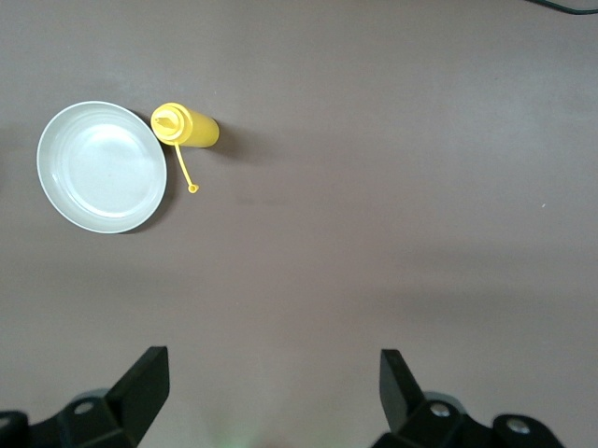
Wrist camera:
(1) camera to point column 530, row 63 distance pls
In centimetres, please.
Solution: Somewhere near 52.1 cm.
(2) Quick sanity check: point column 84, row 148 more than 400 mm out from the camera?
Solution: Yes
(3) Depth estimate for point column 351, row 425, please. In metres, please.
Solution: About 0.645 m from the camera.
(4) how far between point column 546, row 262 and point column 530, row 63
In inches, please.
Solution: About 12.1 in, straight-line.
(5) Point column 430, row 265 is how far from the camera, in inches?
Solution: The camera is 23.0 in from point column 430, row 265.
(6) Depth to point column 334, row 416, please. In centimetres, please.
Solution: The depth is 64.3 cm.
